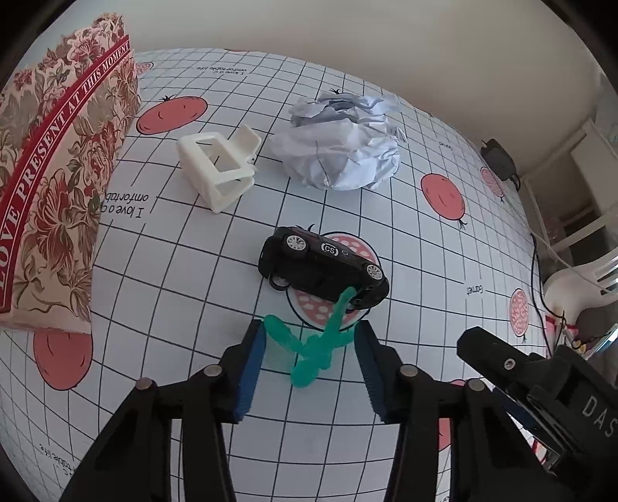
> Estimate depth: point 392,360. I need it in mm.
83 mm
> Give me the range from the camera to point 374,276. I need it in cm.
13 cm
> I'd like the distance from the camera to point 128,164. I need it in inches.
6 in
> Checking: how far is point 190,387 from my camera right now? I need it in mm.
67 mm
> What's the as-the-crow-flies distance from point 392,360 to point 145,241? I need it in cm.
16 cm
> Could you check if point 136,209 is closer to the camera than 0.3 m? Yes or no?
yes
